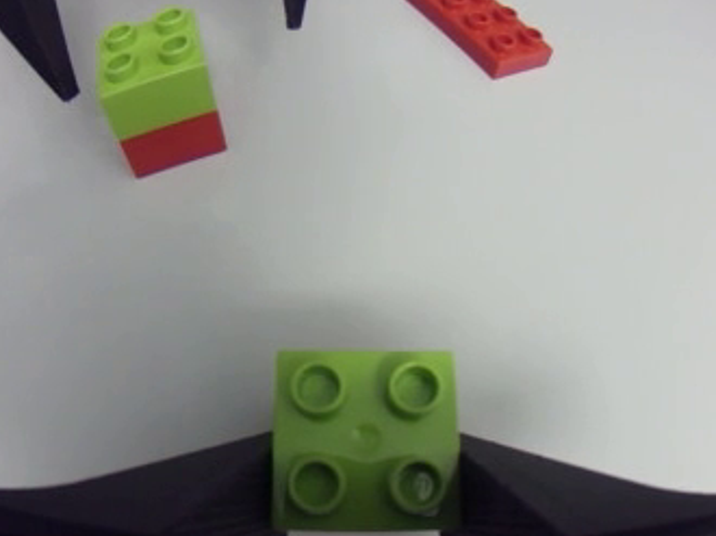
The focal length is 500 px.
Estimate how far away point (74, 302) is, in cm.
12.7
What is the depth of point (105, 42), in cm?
11.4
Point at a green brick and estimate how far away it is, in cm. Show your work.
Pixel: (363, 463)
Endpoints: (274, 441), (458, 441)
Apparent size = 458 - 274 = 184 px
Actual size ≈ 3.2 cm
Distance = focal length · actual size / apparent size = 500 · 3.2 / 184 = 8.7 cm
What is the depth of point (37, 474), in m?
0.108
